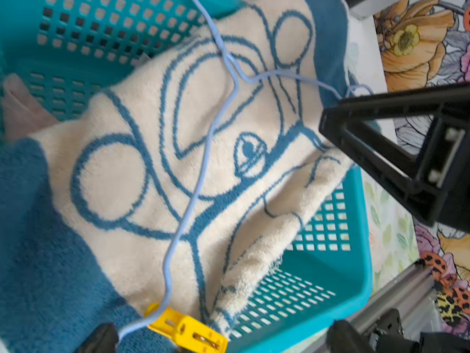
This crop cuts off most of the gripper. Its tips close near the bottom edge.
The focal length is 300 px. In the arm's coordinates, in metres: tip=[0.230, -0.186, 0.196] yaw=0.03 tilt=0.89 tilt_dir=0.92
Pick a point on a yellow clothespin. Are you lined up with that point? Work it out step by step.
Yellow clothespin: pixel (178, 327)
Spot straight below the gripper: (127, 294)
Gap right in the picture ≈ 0.020 m
Gap up in the picture ≈ -0.014 m
Picture right, in the arm's axes = (cos(yaw), sin(yaw)) = (cos(0.03), sin(0.03)) = (1.000, 0.030)
Picture up, in the arm's axes = (-sin(yaw), cos(yaw)) = (-0.030, 1.000)
Move = gap right * picture right + gap up * picture up = 0.020 * (1.000, 0.030) + (-0.014) * (-0.030, 1.000) = (0.020, -0.013) m
Goal = tip + move = (0.230, -0.186) + (0.020, -0.013) = (0.250, -0.199) m
Length of the move = sqrt(0.020^2 + (-0.013)^2) = 0.024 m
Lined up (within 0.02 m)? 0.024 >= 0.02, so no
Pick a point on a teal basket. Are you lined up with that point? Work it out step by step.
Teal basket: pixel (45, 2)
Spot straight below the gripper: (127, 294)
Gap right in the picture ≈ -0.047 m
Gap up in the picture ≈ 0.173 m
Picture right, in the arm's axes = (cos(yaw), sin(yaw)) = (cos(0.03), sin(0.03)) = (1.000, 0.030)
Picture up, in the arm's axes = (-sin(yaw), cos(yaw)) = (-0.030, 1.000)
Move = gap right * picture right + gap up * picture up = -0.047 * (1.000, 0.030) + 0.173 * (-0.030, 1.000) = (-0.052, 0.172) m
Goal = tip + move = (0.230, -0.186) + (-0.052, 0.172) = (0.178, -0.014) m
Length of the move = sqrt((-0.052)^2 + 0.172^2) = 0.180 m
Lined up (within 0.02 m)? 0.180 >= 0.02, so no
